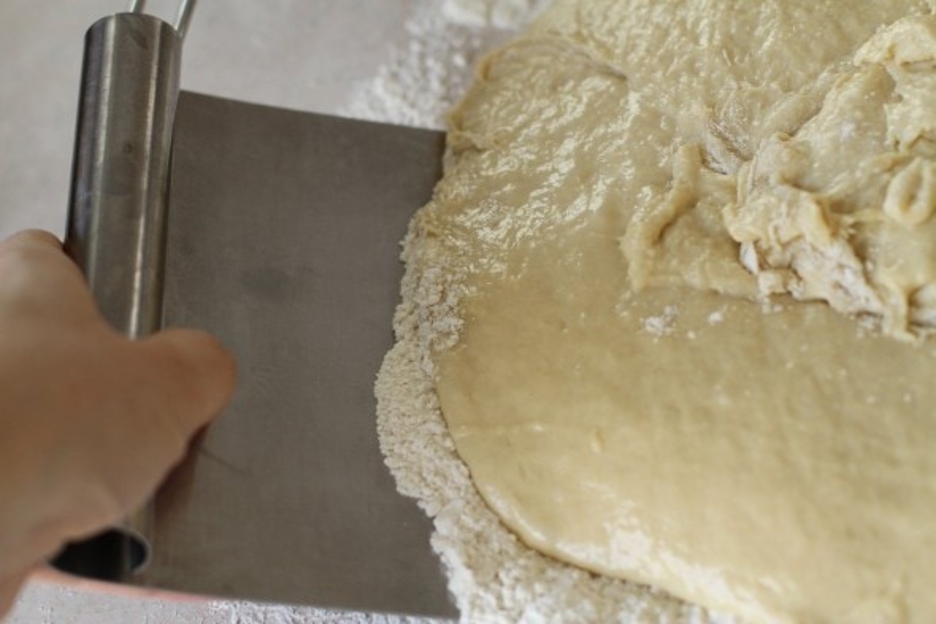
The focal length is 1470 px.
Tell me the distance from the camera to the point at (684, 237). Somewhere near 363 millimetres.
distance from the point at (570, 478) to the metal rod seen at (121, 216)? Looks like 128 millimetres.
In this picture, how far from the camera is the metal rod seen at (121, 216)? 363 millimetres, roughly.
What is the depth value of the point at (570, 478)? Looks like 357 millimetres.
